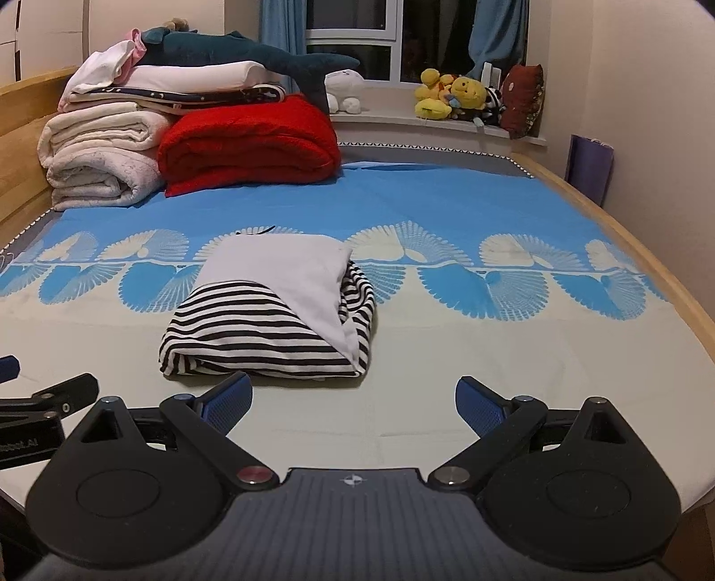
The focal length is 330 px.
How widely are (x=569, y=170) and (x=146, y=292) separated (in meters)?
1.60

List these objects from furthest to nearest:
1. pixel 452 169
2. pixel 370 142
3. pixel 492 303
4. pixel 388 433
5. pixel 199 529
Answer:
pixel 370 142 → pixel 452 169 → pixel 492 303 → pixel 388 433 → pixel 199 529

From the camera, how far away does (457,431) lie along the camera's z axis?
1.188 ft

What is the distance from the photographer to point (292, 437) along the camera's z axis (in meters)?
0.35

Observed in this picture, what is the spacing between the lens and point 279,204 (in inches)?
34.18

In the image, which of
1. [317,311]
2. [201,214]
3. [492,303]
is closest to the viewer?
[317,311]

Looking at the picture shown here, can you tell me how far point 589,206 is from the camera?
2.926 feet

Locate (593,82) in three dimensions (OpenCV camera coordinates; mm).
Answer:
(1141, -1045, 1024)

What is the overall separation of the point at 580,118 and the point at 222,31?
1712 millimetres

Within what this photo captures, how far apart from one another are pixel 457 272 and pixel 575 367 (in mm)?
290

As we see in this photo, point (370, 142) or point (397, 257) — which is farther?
point (370, 142)

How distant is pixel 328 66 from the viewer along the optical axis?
0.89 m

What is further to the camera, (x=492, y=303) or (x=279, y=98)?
(x=279, y=98)

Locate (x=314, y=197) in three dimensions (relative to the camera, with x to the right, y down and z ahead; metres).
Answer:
(-0.116, -0.289, 0.905)

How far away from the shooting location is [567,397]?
1.295 feet

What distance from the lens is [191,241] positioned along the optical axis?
0.71 metres

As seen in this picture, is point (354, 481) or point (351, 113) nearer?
point (354, 481)

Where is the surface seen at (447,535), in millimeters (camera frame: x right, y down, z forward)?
(15, 37, 41)

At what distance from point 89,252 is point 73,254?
6.6 centimetres

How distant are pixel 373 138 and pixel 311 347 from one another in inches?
49.24

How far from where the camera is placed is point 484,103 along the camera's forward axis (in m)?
1.32

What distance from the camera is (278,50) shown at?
888 millimetres

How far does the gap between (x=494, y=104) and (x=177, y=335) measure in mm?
1663
